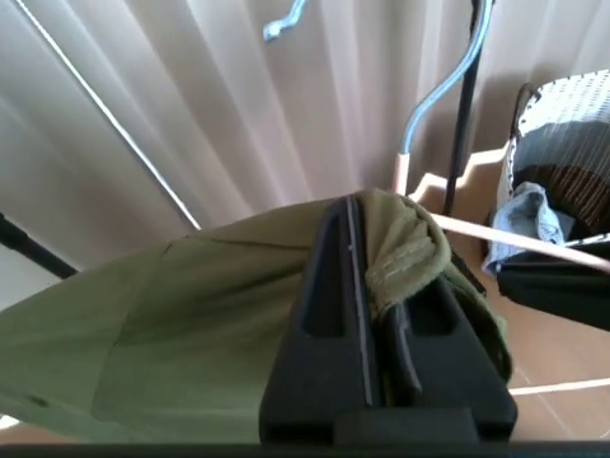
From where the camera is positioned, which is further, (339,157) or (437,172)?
(437,172)

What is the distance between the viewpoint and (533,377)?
1018 mm

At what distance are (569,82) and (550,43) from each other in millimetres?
205

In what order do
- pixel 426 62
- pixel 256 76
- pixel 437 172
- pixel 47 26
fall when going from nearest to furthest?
1. pixel 47 26
2. pixel 256 76
3. pixel 426 62
4. pixel 437 172

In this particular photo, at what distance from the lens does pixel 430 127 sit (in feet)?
3.759

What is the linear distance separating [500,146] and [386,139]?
0.479 m

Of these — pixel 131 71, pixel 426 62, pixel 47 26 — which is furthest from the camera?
pixel 426 62

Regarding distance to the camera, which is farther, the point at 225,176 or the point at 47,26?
the point at 225,176

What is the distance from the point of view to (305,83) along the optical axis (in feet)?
2.693

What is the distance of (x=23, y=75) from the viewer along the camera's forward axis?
1.953ft

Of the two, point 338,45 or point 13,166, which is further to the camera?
point 338,45

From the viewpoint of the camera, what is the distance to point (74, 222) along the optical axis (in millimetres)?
824

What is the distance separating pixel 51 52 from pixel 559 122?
1091mm

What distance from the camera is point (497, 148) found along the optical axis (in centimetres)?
133.8

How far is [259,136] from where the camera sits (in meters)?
0.841

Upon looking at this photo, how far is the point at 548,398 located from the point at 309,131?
2.866 feet

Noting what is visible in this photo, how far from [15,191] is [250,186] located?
43.8 centimetres

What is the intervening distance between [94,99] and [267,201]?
0.468m

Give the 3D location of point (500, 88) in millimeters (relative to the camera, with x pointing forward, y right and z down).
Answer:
(1101, 534, -385)

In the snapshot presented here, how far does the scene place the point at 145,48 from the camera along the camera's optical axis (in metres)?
0.643

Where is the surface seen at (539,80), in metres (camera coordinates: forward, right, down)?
(1.156, 0.679, -0.430)

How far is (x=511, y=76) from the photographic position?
1.081 m

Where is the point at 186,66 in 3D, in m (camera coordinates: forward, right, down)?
(0.689, -0.193, -0.265)
